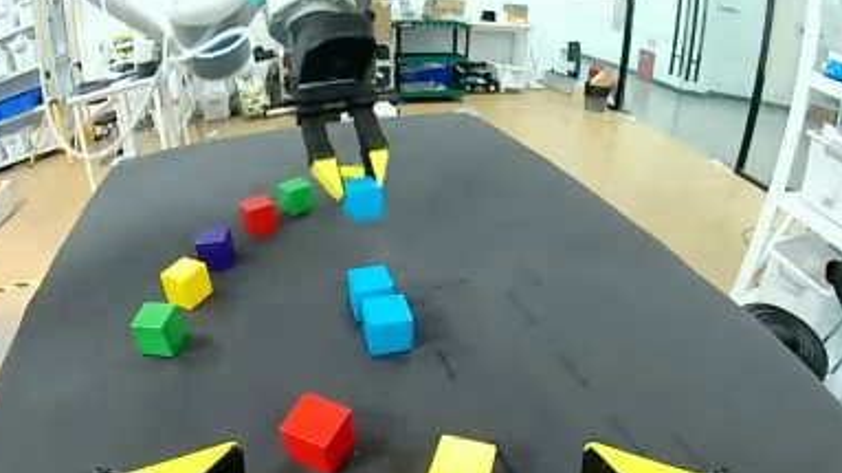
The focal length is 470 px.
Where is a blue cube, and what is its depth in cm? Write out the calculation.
Location: (388, 326)
Edge pixels: (388, 295), (388, 353)
Apparent size = 353 - 295 = 58 px
True size ≈ 4.0 cm
Depth = focal length * true size / apparent size = 470 * 4.0 / 58 = 32.4 cm
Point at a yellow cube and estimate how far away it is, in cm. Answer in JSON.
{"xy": [462, 469], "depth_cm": 21.7}
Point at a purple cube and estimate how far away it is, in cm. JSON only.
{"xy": [212, 243], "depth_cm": 39.1}
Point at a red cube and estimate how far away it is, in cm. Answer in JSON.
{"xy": [319, 434], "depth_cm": 23.2}
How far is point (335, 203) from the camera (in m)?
0.524
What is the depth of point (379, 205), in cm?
40.7
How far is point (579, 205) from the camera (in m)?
0.543
